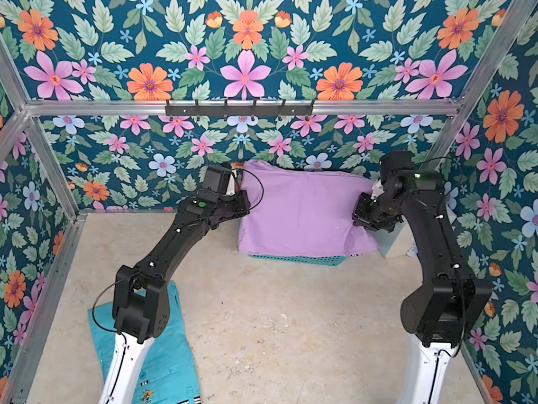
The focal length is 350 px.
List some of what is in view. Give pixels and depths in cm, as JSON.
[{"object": "black hook rail", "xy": [197, 110], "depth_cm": 94.3}]
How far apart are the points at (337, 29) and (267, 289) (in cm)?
69.2
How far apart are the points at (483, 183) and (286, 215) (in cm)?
51.2
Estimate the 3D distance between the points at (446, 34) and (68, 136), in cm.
103.2
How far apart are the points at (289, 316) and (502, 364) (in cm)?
52.1
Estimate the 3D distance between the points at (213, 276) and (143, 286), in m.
0.43
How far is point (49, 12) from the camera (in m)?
0.78
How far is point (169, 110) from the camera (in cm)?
93.9
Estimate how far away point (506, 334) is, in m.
0.84
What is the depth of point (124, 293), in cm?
62.2
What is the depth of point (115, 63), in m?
0.87
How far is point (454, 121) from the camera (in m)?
0.97
